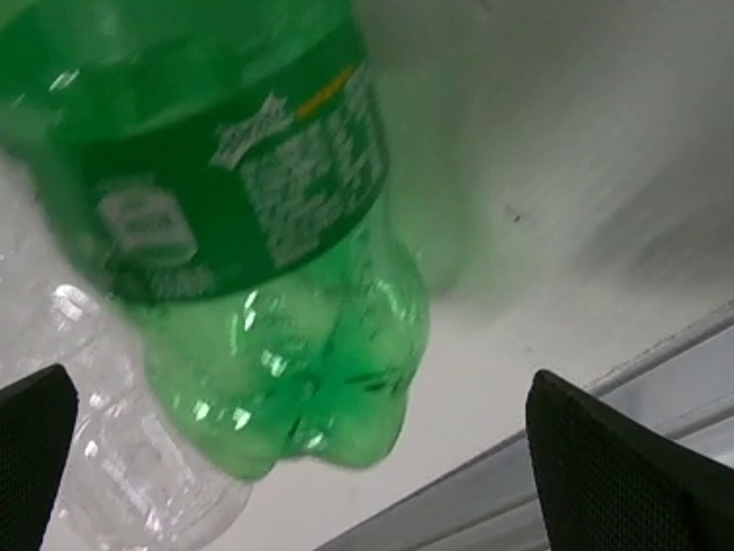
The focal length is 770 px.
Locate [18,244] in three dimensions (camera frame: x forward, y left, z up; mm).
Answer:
(227, 106, 9)

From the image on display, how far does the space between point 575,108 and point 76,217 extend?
0.090 m

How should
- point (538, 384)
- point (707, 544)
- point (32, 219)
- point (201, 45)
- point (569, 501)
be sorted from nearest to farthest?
point (707, 544), point (201, 45), point (569, 501), point (538, 384), point (32, 219)

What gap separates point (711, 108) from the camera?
0.135 metres

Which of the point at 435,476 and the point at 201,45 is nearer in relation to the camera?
the point at 201,45

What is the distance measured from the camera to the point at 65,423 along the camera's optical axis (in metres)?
0.143

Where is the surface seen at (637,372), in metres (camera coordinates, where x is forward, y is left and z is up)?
(0.195, -0.068, -0.025)

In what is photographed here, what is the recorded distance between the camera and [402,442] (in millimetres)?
252

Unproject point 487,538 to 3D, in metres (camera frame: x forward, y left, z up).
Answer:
(0.290, -0.046, -0.100)

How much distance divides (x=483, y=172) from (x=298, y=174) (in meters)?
0.062

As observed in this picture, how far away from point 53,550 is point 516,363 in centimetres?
41.1

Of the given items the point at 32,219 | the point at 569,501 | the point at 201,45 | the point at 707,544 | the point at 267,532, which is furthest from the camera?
the point at 267,532

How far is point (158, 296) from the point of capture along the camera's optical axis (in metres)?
0.115

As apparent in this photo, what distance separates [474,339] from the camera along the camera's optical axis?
201 millimetres

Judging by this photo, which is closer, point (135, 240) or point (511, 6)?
point (135, 240)

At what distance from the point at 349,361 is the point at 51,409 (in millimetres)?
55

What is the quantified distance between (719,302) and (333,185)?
3.95 inches

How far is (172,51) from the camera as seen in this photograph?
0.099 m

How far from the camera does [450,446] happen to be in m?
0.245

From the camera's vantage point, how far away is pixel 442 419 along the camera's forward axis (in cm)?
23.4

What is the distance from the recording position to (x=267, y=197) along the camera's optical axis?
0.107 m
